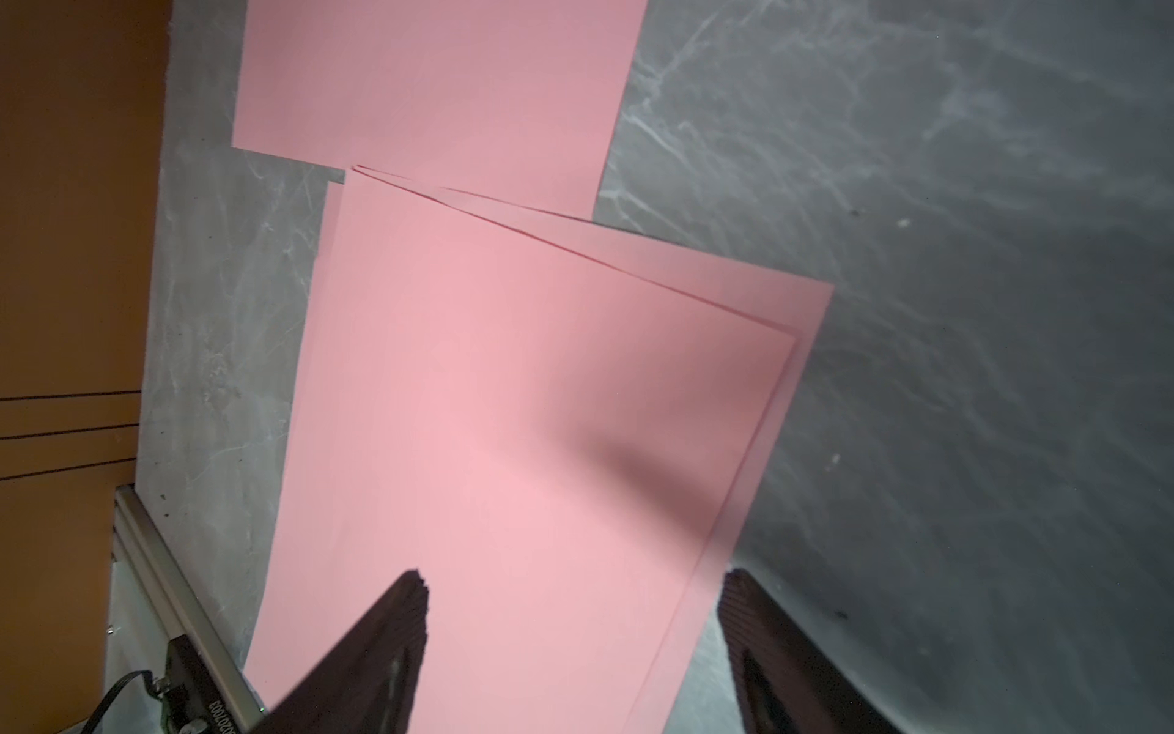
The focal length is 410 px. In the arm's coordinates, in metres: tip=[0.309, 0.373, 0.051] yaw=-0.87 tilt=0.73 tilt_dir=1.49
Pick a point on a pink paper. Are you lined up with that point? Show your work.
Pink paper: pixel (532, 401)
Where the gripper would land if it went straight down: (639, 540)
Gap right in the image ≈ -0.041 m
Gap up in the image ≈ 0.037 m
Image right, in the arm's axes = (cos(yaw), sin(yaw)) = (cos(-0.87), sin(-0.87)) = (0.645, -0.764)
Image up, in the arm's axes = (-sin(yaw), cos(yaw)) = (0.764, 0.645)
Move = gap right · image right + gap up · image up = -0.041 · (0.645, -0.764) + 0.037 · (0.764, 0.645) = (0.002, 0.055) m
Goal = tip + move = (0.309, 0.373) + (0.002, 0.055) = (0.311, 0.428) m
Distance to move = √(0.002² + 0.055²) = 0.055 m
Lined up (within 0.02 m)? 0.055 ≥ 0.02, so no
